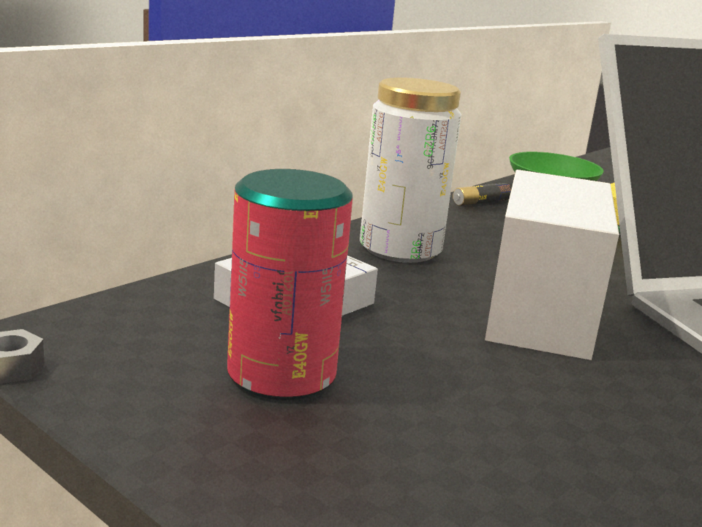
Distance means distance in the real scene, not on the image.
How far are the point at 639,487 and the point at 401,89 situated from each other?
1.152ft

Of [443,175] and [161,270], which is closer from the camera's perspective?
[443,175]

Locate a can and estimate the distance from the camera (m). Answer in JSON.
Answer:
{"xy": [287, 282], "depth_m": 0.461}

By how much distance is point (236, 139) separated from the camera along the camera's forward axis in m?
1.04

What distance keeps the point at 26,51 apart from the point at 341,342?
46.3cm

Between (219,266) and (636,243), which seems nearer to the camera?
(219,266)

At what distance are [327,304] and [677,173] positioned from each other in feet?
1.20

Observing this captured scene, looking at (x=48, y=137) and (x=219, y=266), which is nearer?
(x=219, y=266)

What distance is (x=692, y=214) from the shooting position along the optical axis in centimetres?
69.2

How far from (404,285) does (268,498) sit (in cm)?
28.7

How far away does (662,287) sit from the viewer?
2.211 ft

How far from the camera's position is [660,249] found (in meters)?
0.68

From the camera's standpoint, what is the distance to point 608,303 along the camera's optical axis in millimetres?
671

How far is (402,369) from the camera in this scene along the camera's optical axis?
541 mm

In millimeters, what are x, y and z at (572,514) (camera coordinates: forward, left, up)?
(419, -109, -123)

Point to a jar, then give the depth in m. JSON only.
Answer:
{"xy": [410, 168], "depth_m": 0.677}

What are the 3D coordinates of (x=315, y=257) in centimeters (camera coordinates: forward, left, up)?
(46.0, 1.9, 0.3)

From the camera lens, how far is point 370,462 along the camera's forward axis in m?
0.44

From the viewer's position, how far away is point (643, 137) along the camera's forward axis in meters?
0.69
